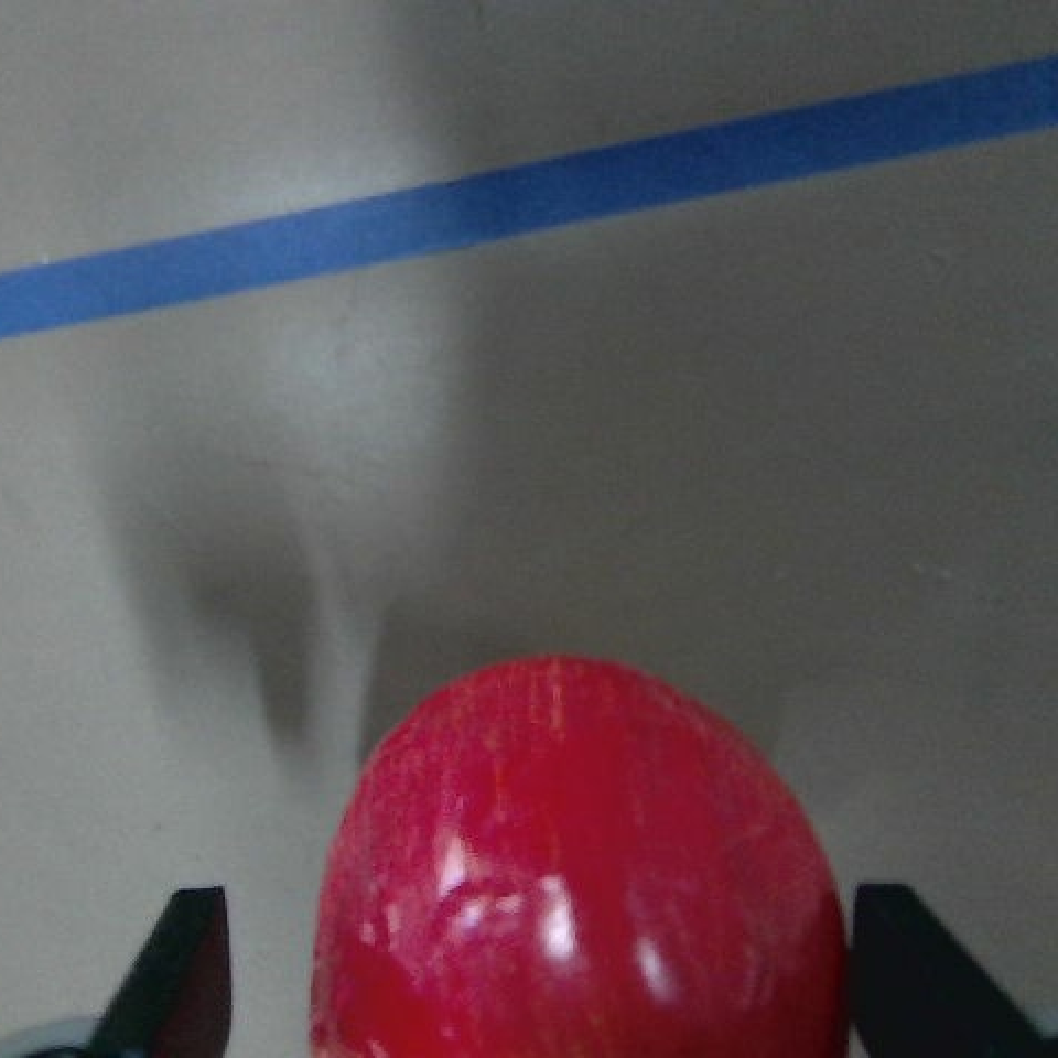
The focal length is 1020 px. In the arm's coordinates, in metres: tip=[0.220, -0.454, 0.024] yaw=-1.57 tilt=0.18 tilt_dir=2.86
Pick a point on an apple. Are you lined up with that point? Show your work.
Apple: at (580, 858)
Going straight down, the gripper lands at: (542, 810)
Offset right in the image ≈ 0.004 m
Offset up in the image ≈ 0.024 m (measured parallel to the ground, though from here the point appears below the landing spot)
Image right, in the arm's axes = (cos(yaw), sin(yaw)) = (cos(-1.57), sin(-1.57)) = (0.001, -1.000)
Image up, in the arm's axes = (-sin(yaw), cos(yaw)) = (1.000, 0.001)
Move = offset right * image right + offset up * image up = 0.004 * (0.001, -1.000) + 0.024 * (1.000, 0.001) = (0.024, -0.004) m
Target = tip + move = (0.220, -0.454) + (0.024, -0.004) = (0.244, -0.458) m
Length of the move = sqrt(0.024^2 + (-0.004)^2) = 0.024 m
Lined up (within 0.02 m)? 0.024 >= 0.02, so no
